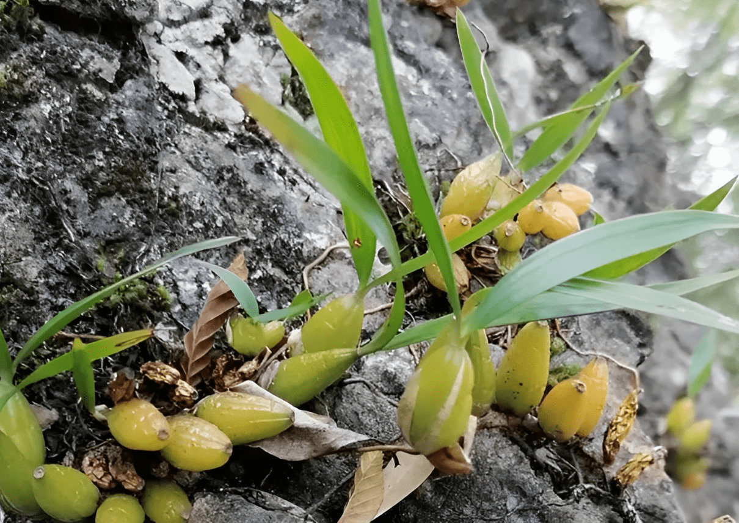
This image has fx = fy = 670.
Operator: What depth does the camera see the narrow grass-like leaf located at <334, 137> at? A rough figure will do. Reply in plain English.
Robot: The camera sees the narrow grass-like leaf located at <334, 137> at a depth of 22 centimeters.
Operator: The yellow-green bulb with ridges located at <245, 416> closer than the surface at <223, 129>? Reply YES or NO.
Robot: YES.
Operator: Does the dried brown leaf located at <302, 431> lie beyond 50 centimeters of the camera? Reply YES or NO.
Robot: NO.
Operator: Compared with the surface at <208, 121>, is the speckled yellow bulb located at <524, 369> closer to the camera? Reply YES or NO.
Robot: YES.
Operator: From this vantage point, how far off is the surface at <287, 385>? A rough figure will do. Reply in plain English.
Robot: Looking through the camera, the surface at <287, 385> is about 25 centimeters away.
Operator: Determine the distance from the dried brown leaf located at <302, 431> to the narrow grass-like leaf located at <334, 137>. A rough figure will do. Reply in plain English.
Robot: Measured point to point, the dried brown leaf located at <302, 431> and the narrow grass-like leaf located at <334, 137> are 11 centimeters apart.
